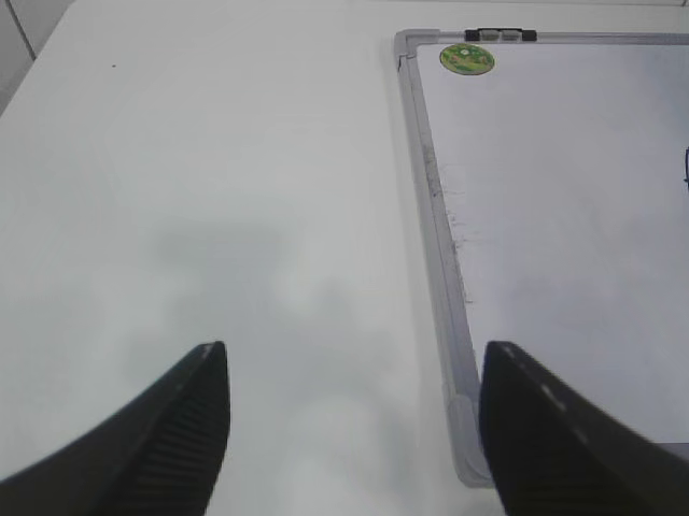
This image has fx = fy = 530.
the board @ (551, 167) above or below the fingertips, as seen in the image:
above
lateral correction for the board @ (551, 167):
0.168 metres right
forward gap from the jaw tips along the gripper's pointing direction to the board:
0.336 metres
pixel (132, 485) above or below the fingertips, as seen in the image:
below
